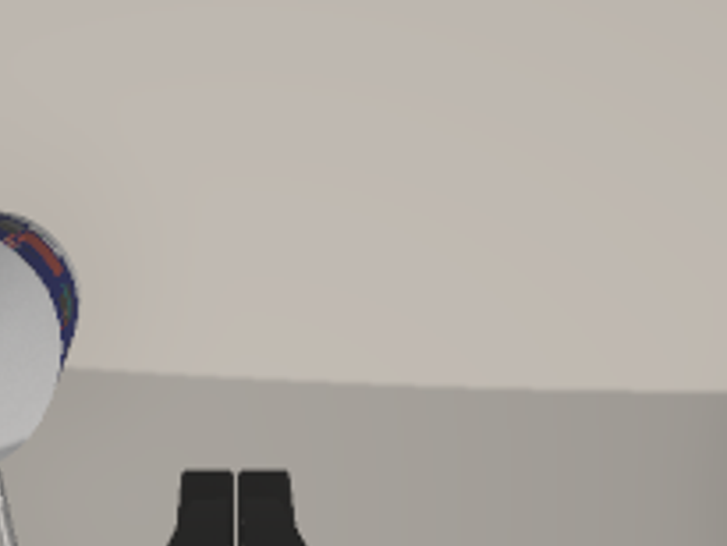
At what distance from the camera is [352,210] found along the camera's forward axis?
274 millimetres

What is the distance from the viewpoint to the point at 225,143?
0.863 ft

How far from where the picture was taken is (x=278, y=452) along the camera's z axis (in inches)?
10.88

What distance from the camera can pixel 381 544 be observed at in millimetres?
287

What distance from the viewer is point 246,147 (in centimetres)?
26.5

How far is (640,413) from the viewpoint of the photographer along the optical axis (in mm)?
304

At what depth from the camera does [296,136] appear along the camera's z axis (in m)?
0.268
